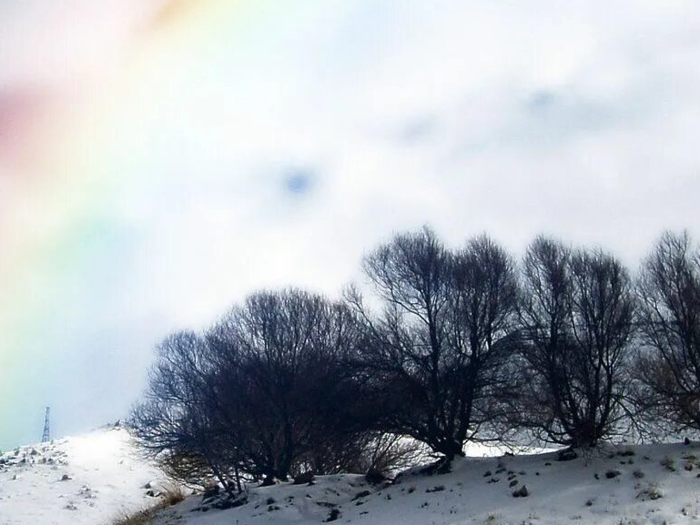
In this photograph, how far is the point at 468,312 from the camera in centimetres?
2358

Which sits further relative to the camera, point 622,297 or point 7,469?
point 7,469

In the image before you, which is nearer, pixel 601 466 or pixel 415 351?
pixel 601 466

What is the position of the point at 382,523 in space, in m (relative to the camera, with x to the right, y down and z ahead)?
(0.76, 6.34, 17.25)

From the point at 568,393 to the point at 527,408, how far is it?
1.21m

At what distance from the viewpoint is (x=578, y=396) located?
22.2m

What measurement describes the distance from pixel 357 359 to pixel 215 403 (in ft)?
19.6

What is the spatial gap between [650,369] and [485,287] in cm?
521

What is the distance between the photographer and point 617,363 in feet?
73.2

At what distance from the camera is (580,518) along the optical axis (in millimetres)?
16040

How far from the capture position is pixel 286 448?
25985 millimetres

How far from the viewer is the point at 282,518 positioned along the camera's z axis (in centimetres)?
1885

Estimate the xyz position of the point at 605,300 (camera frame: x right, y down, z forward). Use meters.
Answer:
(7.41, 1.25, 22.69)

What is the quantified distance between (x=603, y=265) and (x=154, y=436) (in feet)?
56.0

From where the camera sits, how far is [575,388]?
874 inches

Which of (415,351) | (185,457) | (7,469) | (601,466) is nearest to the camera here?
(601,466)

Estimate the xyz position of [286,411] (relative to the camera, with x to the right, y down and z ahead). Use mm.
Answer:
(-2368, 5489, 26018)

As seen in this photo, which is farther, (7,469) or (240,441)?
(7,469)

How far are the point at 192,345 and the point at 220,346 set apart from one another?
5.93ft

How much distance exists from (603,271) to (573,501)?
26.6 feet

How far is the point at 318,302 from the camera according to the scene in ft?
93.9

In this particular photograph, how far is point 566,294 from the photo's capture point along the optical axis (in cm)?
2290

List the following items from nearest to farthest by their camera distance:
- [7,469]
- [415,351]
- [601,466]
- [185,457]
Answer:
[601,466], [415,351], [185,457], [7,469]
